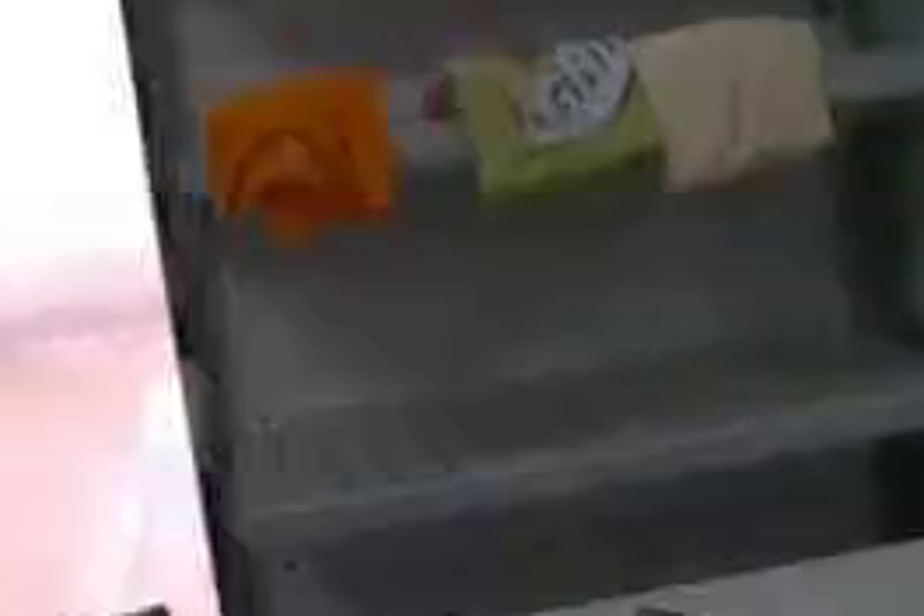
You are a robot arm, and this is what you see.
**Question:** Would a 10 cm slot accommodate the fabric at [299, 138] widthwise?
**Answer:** No.

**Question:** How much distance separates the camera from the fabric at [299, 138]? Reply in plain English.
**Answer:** Its depth is about 113.4 cm.

